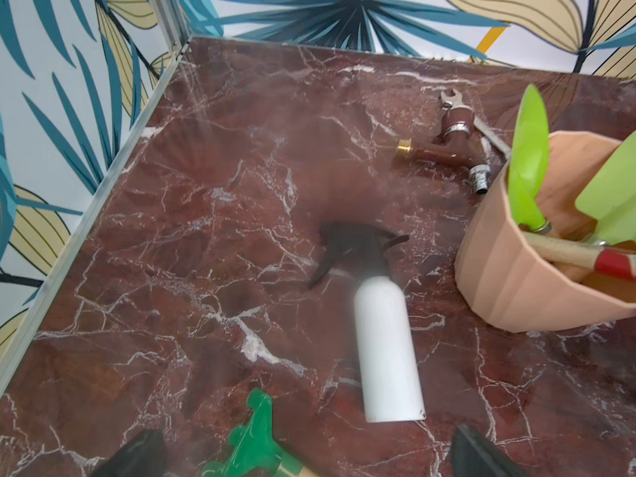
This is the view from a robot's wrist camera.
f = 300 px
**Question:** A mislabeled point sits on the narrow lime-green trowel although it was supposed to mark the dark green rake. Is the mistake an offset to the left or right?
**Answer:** right

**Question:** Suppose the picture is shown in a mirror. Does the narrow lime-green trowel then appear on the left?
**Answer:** yes

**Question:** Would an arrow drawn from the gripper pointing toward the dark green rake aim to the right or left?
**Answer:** left

